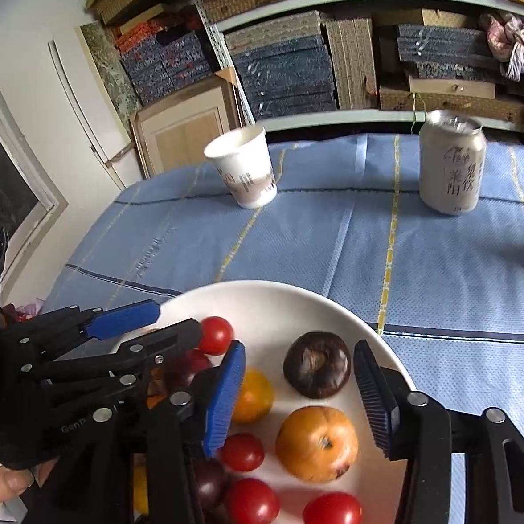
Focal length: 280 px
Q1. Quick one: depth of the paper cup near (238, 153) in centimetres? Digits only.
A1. 25.8

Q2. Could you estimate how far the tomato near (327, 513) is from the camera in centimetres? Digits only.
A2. 9.9

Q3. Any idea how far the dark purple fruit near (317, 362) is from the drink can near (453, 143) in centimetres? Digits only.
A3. 20.1

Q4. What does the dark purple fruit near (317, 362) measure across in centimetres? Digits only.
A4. 4.1

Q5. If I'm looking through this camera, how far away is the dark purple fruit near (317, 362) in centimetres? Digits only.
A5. 15.7

